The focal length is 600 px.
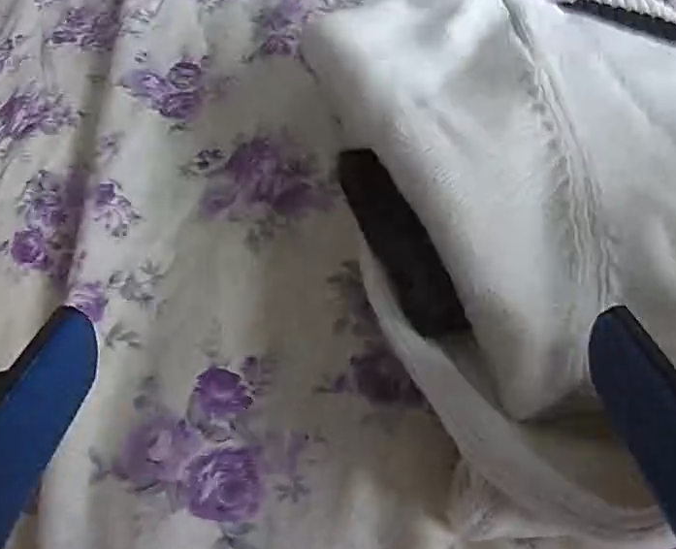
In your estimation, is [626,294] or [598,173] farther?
[598,173]

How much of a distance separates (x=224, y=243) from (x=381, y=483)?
9.6 cm

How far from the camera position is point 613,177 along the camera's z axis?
15.5cm

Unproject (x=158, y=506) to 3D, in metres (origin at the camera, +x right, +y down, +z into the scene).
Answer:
(-0.045, 0.061, 0.141)

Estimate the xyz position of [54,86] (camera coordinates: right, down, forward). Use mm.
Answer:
(-147, -90, 272)

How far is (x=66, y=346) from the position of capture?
10.4 centimetres

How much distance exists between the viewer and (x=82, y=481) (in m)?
0.146

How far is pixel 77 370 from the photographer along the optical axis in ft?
0.351

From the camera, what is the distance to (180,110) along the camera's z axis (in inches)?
9.91

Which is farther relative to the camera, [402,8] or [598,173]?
[402,8]

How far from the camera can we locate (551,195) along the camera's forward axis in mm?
151

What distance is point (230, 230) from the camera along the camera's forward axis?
0.204m

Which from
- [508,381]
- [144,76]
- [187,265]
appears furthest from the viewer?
[144,76]

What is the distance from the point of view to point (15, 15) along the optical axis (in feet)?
1.115

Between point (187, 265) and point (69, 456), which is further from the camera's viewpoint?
point (187, 265)

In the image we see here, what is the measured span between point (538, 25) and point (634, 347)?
0.148 metres

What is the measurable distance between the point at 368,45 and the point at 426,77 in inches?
0.93

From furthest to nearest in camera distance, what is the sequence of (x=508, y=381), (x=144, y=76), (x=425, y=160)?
(x=144, y=76)
(x=425, y=160)
(x=508, y=381)

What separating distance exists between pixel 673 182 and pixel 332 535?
0.438 ft

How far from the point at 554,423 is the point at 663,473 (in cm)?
4.3

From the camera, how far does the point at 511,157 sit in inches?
6.19

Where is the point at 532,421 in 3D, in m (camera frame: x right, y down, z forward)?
(0.043, 0.035, 0.128)

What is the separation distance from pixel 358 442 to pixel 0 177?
0.189m
